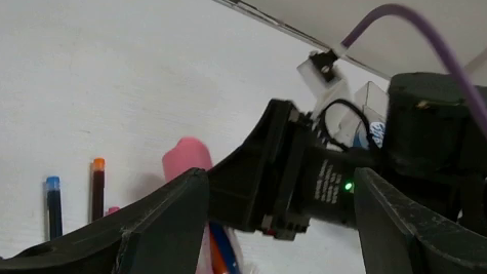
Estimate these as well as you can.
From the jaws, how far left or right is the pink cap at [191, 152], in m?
Maybe 0.082m to the left.
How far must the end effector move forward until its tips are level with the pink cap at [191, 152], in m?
0.121m ahead.
